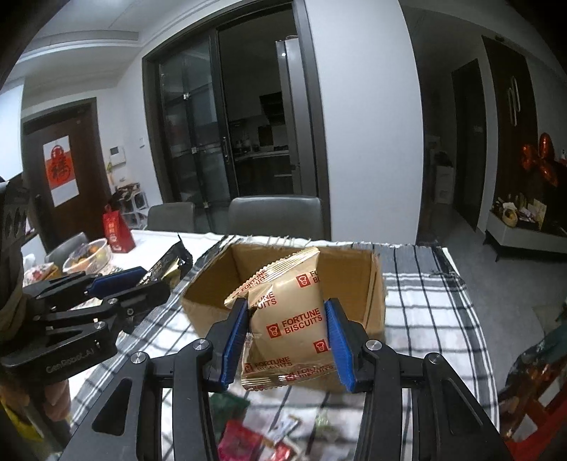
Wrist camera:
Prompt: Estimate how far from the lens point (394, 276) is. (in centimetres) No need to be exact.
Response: 46 centimetres.

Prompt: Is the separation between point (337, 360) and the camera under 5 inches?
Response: Yes.

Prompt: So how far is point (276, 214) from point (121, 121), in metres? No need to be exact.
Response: 2.23 metres.

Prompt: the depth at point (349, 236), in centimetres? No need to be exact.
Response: 143 centimetres.

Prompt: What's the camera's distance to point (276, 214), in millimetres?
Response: 734 millimetres.

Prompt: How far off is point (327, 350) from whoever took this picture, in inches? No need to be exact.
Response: 4 inches.

